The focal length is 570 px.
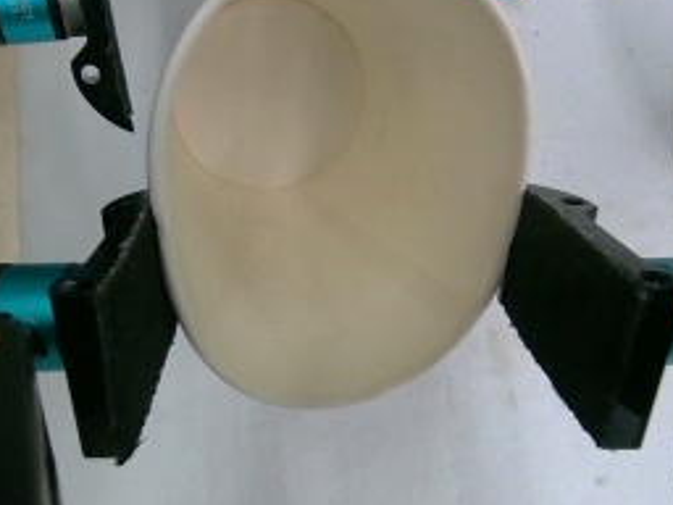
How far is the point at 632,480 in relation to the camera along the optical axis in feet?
0.697

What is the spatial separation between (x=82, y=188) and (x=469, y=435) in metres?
0.161

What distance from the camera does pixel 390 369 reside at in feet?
0.354

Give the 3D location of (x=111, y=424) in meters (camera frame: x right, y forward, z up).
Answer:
(-0.030, 0.074, -0.023)

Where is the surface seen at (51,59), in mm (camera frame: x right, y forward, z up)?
(-107, 207, 72)

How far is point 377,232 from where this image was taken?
0.137 m

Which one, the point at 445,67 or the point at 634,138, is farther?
the point at 634,138

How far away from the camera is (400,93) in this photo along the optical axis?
0.130 m

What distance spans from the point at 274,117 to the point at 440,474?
0.430 ft

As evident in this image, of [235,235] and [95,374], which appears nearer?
[95,374]

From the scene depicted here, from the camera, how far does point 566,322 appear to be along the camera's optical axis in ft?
0.299

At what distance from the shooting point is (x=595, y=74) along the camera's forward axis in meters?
0.263

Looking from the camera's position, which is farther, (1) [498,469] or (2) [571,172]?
(2) [571,172]

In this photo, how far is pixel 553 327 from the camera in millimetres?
95

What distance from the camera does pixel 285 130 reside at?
0.503ft

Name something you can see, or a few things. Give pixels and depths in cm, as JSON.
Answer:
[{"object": "paper cup", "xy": [332, 206], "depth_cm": 15.1}]

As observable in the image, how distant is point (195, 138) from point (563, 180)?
0.162m

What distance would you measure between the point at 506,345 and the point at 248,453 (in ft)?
0.332
